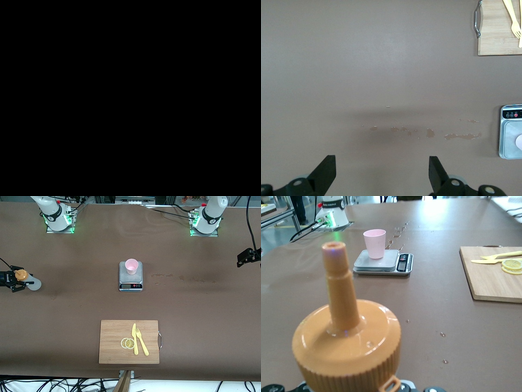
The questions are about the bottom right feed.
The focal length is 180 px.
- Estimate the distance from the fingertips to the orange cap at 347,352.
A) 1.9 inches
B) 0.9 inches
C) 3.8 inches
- C)
